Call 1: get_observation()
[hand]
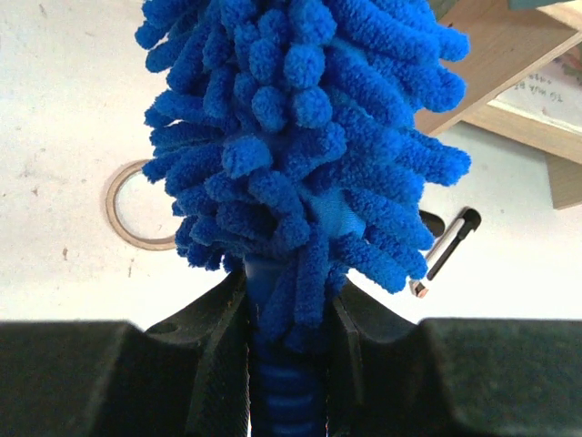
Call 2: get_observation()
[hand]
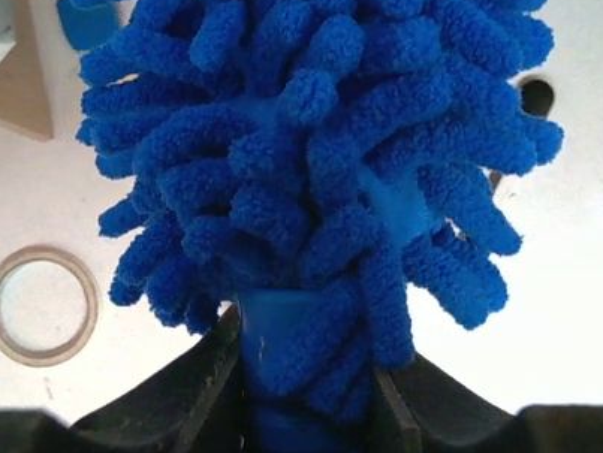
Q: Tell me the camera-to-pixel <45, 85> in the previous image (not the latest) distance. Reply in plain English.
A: It's roughly 34.8 centimeters from the lens.
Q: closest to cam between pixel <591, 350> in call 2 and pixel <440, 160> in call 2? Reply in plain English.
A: Pixel <440, 160> in call 2 is closest.
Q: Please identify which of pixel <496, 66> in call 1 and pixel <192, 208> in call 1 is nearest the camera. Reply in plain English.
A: Going with pixel <192, 208> in call 1.
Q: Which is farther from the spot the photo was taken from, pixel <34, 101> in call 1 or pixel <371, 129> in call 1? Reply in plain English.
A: That would be pixel <34, 101> in call 1.
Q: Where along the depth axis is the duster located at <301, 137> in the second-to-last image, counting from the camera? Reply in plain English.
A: It's about 8.4 centimeters away.
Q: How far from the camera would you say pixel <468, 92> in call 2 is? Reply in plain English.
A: The camera is 9.9 centimeters from pixel <468, 92> in call 2.
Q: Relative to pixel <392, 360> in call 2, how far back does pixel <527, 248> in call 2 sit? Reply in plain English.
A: 33.8 centimeters, approximately.
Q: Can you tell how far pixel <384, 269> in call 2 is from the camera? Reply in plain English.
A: Close to 9.9 centimeters.
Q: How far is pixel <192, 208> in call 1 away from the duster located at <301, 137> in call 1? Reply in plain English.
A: Close to 3.6 centimeters.
